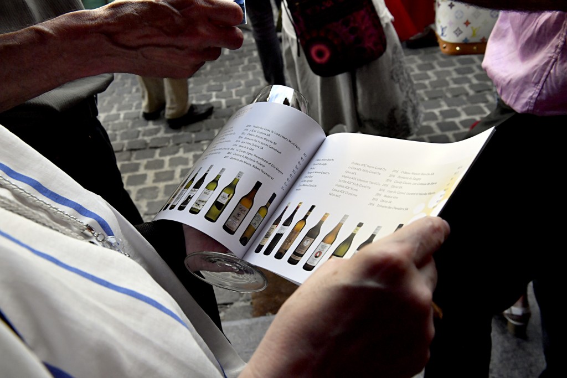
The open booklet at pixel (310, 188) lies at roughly 76.7 cm from the camera.
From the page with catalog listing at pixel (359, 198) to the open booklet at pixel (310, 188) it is 6.4 cm.
